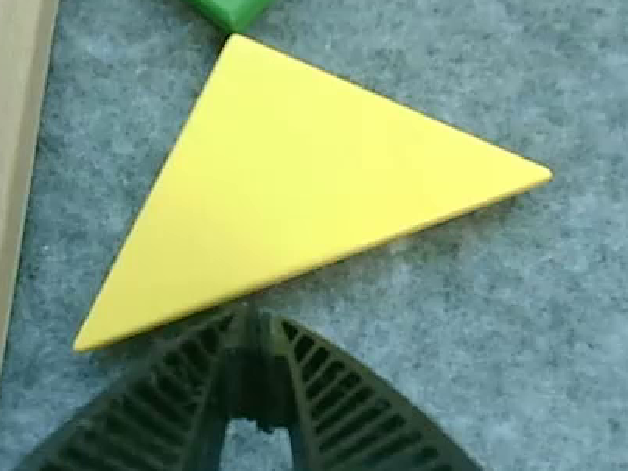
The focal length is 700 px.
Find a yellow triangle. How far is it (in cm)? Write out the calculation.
Position in the image: (296, 170)
Endpoints: (230, 37), (315, 267)
Size in pixels = sqrt((315 - 230)^2 + (267 - 37)^2) = 245 px
Real size ≈ 4.8 cm
Distance = focal length * real size / size in pixels = 700 * 4.8 / 245 = 13.7 cm
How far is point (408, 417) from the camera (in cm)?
9.8
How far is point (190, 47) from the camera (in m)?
0.146
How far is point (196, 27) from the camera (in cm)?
14.7
